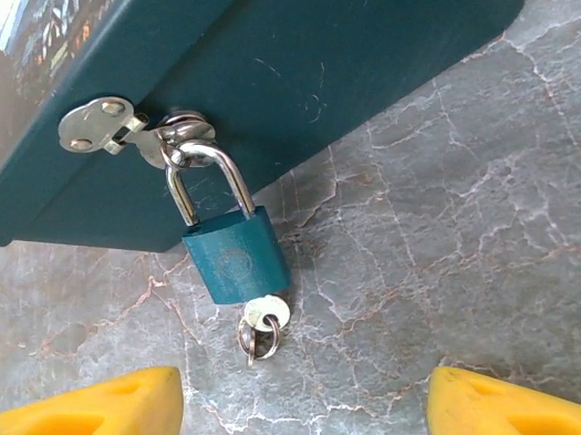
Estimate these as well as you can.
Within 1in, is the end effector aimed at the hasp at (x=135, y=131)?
No
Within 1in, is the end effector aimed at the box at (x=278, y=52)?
No
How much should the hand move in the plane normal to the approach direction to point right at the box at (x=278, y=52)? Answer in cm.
0.6cm left, 6.5cm up
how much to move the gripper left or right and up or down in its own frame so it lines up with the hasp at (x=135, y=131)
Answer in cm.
4.1cm left, 4.8cm up
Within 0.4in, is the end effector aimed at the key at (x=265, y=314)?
No
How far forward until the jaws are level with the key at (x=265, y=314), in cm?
4.6cm
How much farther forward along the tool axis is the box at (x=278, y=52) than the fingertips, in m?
0.033m
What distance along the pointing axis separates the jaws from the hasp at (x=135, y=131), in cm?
3.3cm
